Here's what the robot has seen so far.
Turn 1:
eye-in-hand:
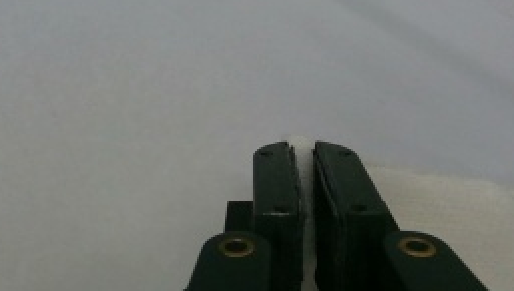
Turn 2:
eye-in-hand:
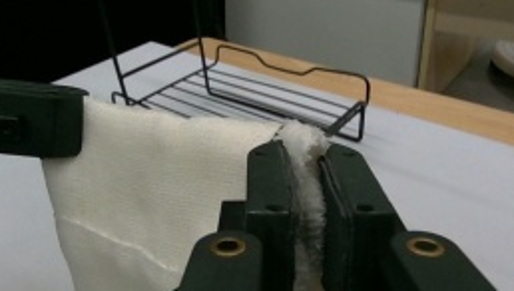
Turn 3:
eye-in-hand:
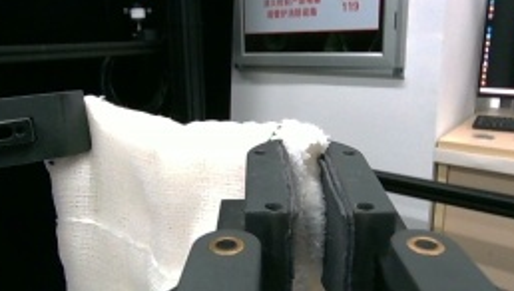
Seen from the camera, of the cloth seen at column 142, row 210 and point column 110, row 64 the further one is point column 110, row 64.
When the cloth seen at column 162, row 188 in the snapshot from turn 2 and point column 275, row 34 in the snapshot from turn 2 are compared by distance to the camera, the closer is the cloth seen at column 162, row 188 in the snapshot from turn 2.
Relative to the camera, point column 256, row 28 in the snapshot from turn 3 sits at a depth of 149 cm.
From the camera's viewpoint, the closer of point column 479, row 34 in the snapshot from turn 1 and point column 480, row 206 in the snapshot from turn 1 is point column 480, row 206 in the snapshot from turn 1.
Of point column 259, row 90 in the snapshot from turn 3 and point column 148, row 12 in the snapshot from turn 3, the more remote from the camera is point column 259, row 90 in the snapshot from turn 3.
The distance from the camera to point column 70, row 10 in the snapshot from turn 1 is 20 cm.
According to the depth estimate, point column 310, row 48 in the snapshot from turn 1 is 18 cm from the camera.
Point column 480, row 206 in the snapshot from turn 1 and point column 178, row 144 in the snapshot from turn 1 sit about 10 cm from each other.
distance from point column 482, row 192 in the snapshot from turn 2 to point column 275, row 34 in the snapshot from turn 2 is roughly 156 cm
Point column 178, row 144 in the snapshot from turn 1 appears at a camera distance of 16 cm.
